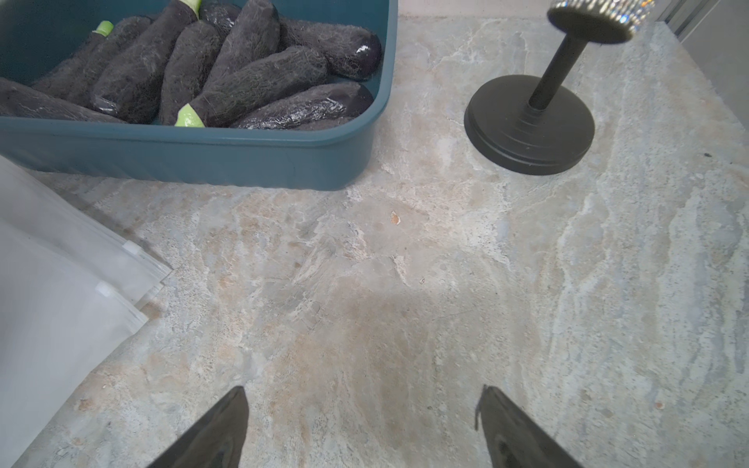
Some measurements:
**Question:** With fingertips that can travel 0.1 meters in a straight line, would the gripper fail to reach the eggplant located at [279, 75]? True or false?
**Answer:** true

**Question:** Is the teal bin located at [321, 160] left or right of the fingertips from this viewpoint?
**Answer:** left

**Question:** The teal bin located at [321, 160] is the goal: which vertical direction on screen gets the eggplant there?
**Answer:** down

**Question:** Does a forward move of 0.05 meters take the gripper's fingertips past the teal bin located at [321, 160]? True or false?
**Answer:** false

